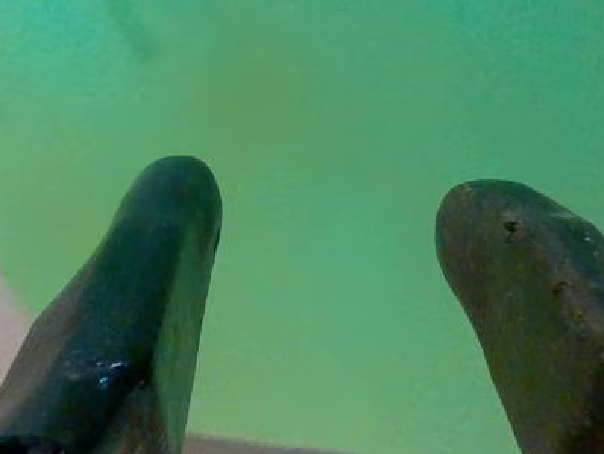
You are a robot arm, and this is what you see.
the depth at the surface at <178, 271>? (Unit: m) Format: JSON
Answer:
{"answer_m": 0.071}
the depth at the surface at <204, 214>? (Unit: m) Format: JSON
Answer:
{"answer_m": 0.089}
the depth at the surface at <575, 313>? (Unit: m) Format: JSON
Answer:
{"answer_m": 0.066}
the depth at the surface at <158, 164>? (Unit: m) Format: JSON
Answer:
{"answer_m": 0.094}
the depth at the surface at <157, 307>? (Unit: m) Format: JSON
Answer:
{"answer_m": 0.064}
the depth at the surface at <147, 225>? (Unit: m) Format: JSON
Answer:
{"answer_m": 0.074}
